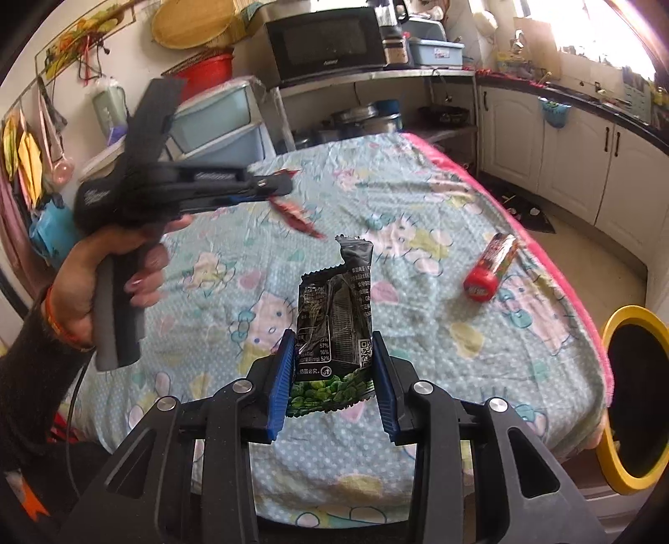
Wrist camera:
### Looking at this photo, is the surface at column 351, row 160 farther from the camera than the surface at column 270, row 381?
yes

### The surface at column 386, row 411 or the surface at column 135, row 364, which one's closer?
the surface at column 386, row 411

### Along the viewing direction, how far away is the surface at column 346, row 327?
approx. 4.4 inches

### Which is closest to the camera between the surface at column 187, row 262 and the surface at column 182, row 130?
the surface at column 187, row 262

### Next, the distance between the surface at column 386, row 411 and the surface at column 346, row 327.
approx. 1.7 inches

